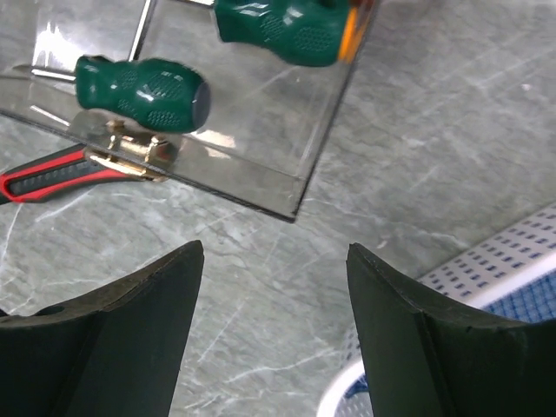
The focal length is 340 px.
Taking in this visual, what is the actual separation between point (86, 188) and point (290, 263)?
0.597 feet

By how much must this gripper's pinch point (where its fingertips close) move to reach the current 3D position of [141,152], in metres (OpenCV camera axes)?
(-0.061, -0.043, 0.007)

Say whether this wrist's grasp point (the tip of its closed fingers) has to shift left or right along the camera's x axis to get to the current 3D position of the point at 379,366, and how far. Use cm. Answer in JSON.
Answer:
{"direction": "right", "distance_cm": 3.2}

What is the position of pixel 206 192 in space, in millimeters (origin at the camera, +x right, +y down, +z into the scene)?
(-63, -12, 276)

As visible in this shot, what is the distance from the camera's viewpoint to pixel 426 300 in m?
0.08

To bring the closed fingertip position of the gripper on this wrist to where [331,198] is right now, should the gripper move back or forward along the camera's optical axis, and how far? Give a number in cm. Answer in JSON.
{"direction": "forward", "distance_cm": 12.4}

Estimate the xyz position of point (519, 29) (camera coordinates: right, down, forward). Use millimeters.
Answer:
(161, -121, 232)

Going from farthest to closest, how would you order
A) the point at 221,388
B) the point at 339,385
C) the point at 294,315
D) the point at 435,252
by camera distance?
the point at 221,388, the point at 294,315, the point at 435,252, the point at 339,385

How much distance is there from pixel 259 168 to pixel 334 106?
0.244 feet

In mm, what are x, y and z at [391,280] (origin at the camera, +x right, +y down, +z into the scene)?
(31, 21, 98)

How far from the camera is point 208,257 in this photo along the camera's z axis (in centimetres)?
29.4

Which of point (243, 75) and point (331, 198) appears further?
point (331, 198)

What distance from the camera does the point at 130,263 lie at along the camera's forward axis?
0.984 ft

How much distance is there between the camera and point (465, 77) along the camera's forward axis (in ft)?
0.80

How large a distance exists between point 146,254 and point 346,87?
0.704 ft

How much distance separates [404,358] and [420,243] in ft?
0.72

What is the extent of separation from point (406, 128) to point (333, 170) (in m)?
0.06

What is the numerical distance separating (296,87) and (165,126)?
0.12m

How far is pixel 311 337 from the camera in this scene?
1.016ft

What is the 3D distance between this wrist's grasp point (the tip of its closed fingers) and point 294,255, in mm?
142

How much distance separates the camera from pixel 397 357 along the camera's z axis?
0.08m

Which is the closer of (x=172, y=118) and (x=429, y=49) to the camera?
(x=172, y=118)

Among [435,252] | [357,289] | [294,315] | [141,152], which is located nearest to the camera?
[357,289]

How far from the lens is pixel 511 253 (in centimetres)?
22.4

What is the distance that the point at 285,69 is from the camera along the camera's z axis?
0.25 m

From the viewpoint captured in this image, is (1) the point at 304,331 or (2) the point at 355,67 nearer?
(2) the point at 355,67

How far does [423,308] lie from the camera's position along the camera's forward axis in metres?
0.08
